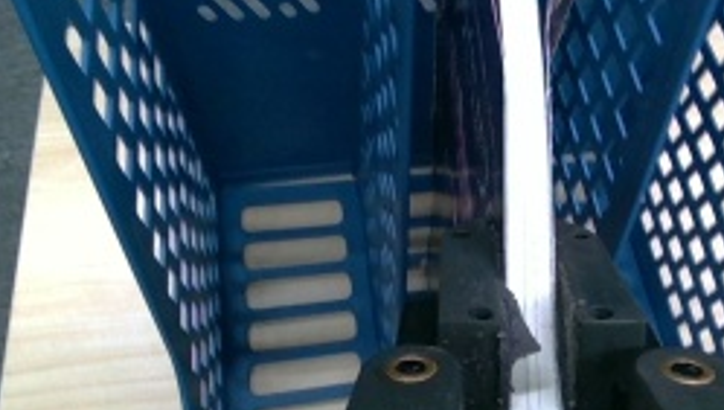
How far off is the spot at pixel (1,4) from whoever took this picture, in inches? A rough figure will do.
51
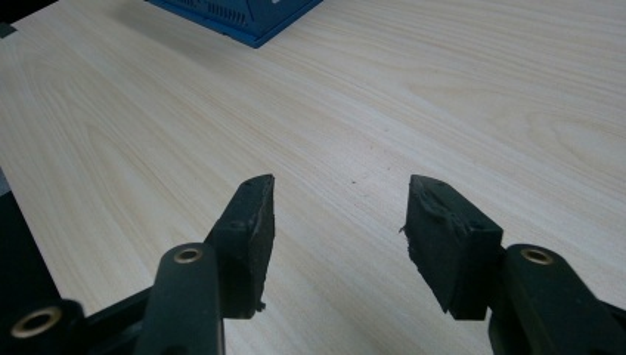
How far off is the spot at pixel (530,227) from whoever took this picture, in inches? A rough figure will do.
6
